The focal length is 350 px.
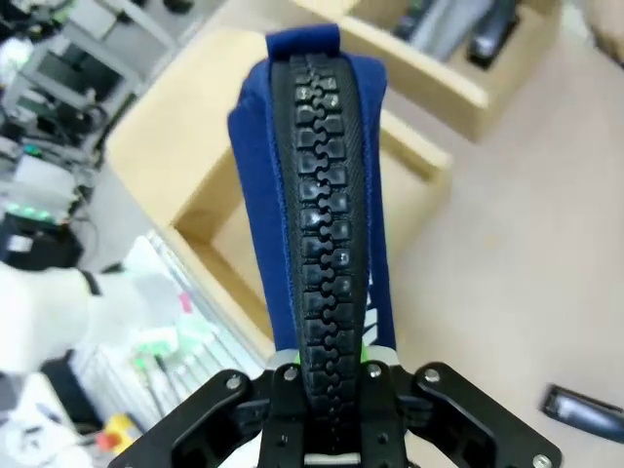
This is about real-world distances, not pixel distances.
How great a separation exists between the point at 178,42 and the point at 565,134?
2312 mm

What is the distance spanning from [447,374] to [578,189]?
34.7 centimetres

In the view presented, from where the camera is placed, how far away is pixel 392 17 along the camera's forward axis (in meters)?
0.406

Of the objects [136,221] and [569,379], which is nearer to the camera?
[569,379]

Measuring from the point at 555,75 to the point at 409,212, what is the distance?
0.935 ft

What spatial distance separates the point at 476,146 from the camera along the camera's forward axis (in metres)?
0.359

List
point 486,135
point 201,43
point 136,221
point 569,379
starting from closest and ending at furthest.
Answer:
point 569,379 < point 486,135 < point 201,43 < point 136,221

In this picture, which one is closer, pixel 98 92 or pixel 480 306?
pixel 480 306

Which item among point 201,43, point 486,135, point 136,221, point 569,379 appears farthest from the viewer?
point 136,221

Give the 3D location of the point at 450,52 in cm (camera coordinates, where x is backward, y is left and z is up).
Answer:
(-31.8, -14.6, 19.9)

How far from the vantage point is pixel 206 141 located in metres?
0.369

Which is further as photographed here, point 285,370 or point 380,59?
point 380,59

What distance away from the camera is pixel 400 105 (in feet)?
1.289

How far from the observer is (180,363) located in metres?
0.596

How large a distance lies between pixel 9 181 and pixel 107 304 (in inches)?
72.58

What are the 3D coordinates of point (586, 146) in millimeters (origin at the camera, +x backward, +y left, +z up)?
(-313, -317, 109)

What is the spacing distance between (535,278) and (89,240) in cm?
229.6

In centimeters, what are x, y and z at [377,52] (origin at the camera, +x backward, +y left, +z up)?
(-33.0, -6.8, 19.7)

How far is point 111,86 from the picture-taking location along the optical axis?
1.939 m

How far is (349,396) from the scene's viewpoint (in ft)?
0.304

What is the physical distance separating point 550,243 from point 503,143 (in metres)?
0.122

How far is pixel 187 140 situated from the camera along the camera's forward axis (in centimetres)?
37.8

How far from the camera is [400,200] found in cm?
37.8
